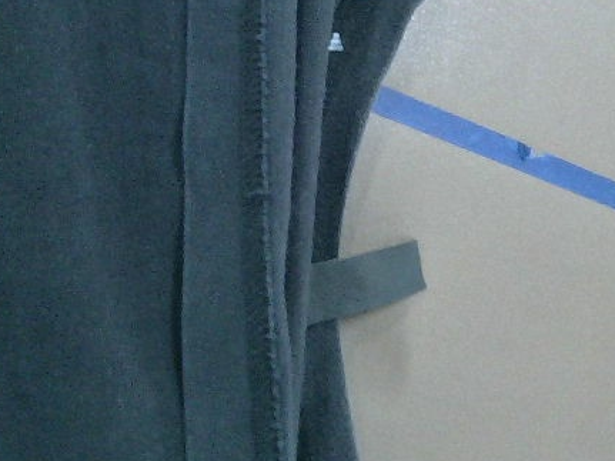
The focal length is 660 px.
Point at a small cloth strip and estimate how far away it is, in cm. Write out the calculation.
Location: (366, 281)
Opposite edges: (357, 256), (369, 312)
Span in the image = √((369 - 357)² + (312 - 256)²) = 57 px
Actual span ≈ 1.7 cm
Distance = focal length · actual span / span in the image = 660 · 1.7 / 57 = 19.7 cm
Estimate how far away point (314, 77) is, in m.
0.186
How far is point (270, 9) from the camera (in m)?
0.181
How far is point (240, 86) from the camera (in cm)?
17.7
